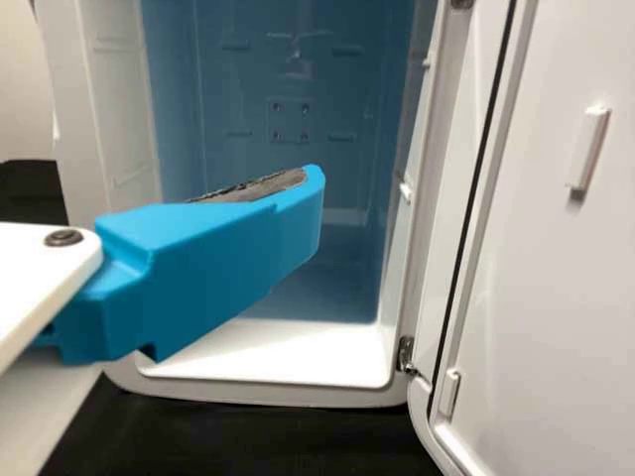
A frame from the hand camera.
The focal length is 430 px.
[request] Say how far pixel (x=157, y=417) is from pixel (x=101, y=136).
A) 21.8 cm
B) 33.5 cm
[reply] A
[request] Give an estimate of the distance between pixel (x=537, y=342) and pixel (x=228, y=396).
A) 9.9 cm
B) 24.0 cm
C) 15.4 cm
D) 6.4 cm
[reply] B
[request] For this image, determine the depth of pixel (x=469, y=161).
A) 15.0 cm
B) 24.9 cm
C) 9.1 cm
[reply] B
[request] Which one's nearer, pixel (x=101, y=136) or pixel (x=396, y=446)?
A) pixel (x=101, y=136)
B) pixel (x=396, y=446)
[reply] A
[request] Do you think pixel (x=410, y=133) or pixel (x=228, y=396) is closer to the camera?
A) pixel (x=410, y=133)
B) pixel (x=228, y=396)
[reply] A
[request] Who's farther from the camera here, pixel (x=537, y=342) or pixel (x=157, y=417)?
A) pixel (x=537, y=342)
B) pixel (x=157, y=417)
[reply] B
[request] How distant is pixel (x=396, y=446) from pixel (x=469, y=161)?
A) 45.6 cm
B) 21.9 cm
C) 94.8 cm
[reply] B
